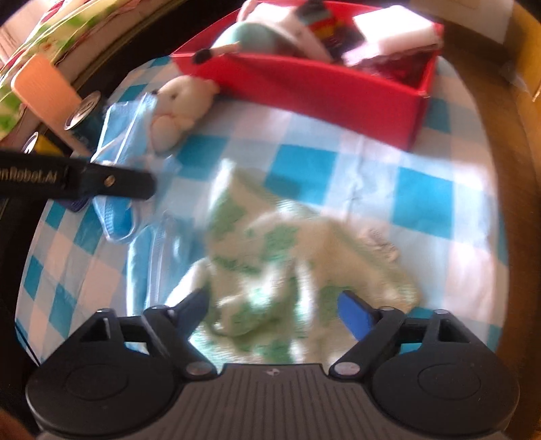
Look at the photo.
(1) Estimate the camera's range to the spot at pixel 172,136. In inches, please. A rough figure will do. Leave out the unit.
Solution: 9
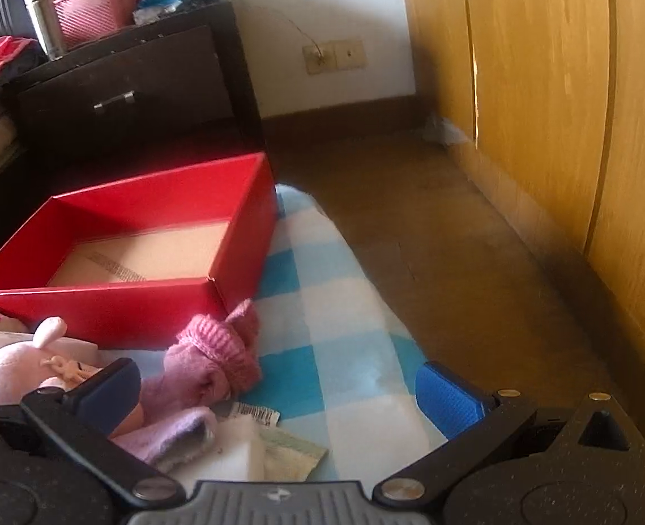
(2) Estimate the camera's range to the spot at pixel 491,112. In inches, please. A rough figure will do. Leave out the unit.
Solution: 29
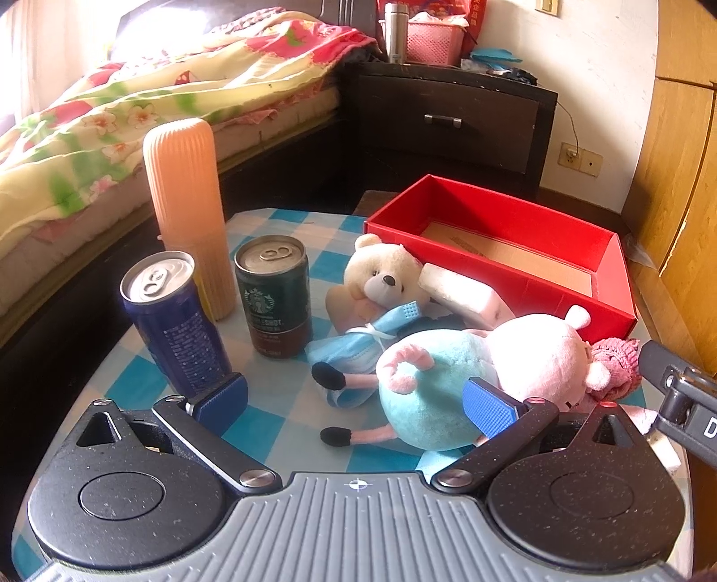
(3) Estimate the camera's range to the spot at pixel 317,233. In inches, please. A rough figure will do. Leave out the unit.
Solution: 17
